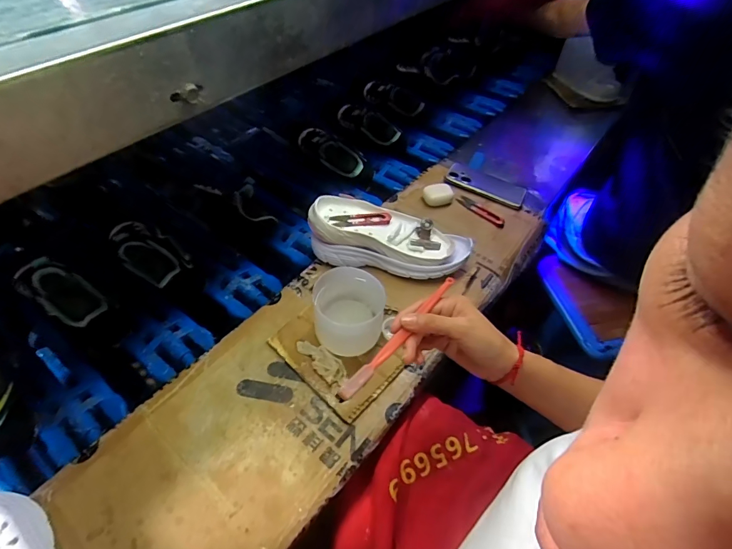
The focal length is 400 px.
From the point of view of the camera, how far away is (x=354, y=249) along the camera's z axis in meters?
0.623

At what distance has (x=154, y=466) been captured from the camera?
0.460m

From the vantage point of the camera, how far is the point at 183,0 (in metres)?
0.349

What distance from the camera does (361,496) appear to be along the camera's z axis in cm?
50.8

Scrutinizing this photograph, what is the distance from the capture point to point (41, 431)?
20.04 inches

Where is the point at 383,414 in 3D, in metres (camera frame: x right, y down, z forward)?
(0.023, 0.179, 0.515)

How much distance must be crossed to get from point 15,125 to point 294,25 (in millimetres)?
271

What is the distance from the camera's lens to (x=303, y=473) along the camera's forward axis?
1.525ft

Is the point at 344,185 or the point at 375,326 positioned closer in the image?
the point at 375,326

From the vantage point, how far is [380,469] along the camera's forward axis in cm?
51.7

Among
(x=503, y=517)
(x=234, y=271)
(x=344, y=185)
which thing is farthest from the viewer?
(x=344, y=185)

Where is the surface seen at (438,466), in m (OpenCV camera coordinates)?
(0.095, 0.253, 0.531)

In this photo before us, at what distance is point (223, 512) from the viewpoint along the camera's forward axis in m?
0.432

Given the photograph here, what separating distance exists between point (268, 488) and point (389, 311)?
0.905 ft

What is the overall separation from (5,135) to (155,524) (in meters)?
0.388

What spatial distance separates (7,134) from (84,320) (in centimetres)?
34.2

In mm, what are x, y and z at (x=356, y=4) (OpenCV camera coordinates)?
(-11, -321, 478)

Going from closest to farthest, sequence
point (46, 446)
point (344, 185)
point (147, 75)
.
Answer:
point (147, 75) → point (46, 446) → point (344, 185)

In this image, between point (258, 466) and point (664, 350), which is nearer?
point (664, 350)

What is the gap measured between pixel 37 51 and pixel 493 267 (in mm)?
619

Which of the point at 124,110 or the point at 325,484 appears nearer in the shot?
the point at 124,110

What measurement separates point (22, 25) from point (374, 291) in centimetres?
42.5

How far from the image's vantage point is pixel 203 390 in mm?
518
